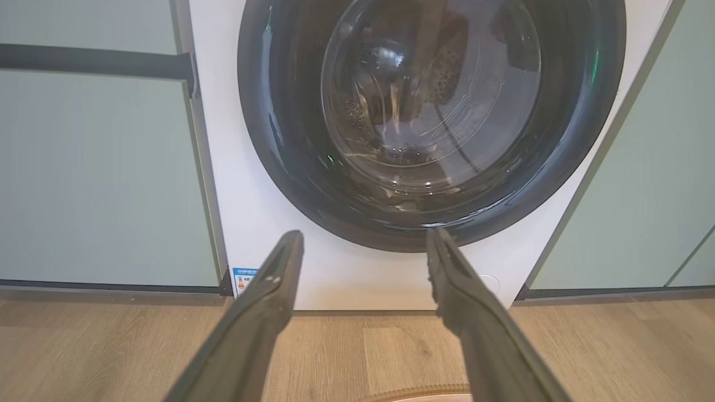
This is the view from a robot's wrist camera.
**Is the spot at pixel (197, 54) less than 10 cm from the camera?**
no

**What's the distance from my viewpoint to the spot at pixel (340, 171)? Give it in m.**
0.461 m

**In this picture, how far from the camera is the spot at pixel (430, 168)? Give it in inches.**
19.1 in

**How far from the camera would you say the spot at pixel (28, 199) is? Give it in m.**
0.469 m

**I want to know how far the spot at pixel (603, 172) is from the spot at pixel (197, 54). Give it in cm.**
65.1 cm

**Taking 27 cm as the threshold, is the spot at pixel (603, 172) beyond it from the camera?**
yes

